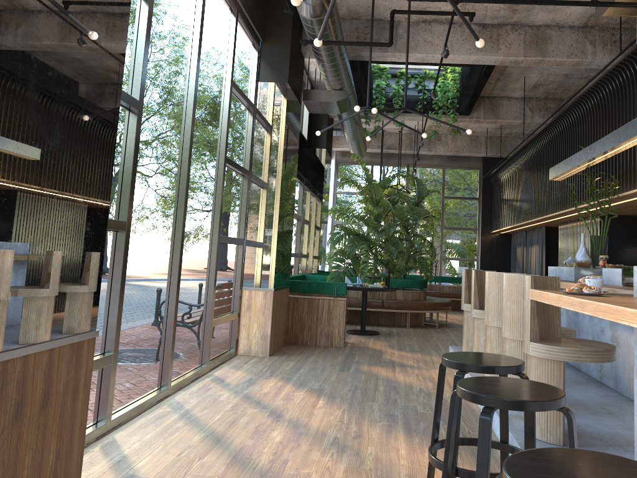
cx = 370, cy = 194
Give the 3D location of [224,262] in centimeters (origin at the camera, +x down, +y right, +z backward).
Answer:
(73, -159, -600)

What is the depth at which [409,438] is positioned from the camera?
3681 mm

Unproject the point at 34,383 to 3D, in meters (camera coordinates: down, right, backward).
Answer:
(0.73, -1.30, -2.14)

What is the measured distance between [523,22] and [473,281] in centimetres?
376

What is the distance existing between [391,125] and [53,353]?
38.0 ft

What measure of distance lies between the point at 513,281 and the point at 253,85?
4.10 metres

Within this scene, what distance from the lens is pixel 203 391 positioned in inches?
184

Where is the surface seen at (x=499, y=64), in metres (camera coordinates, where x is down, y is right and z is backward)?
(-1.82, 1.80, -7.73)

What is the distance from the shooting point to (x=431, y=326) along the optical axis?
1029 cm

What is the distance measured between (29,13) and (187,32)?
108 inches

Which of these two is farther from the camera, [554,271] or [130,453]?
[554,271]

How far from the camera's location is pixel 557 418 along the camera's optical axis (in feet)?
10.6

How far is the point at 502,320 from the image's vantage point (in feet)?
13.9

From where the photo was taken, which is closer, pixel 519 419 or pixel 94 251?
pixel 94 251

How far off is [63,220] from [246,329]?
4.41 meters

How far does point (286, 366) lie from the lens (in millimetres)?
5895

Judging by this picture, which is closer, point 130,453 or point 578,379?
point 130,453

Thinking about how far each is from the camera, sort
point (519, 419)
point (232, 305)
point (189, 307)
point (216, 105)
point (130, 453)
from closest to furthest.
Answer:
point (130, 453), point (519, 419), point (189, 307), point (216, 105), point (232, 305)

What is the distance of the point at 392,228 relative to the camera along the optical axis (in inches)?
414

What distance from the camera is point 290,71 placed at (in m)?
6.93

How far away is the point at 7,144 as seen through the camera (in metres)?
1.93

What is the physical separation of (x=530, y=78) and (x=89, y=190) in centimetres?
847

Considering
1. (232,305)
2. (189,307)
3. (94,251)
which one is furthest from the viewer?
(232,305)
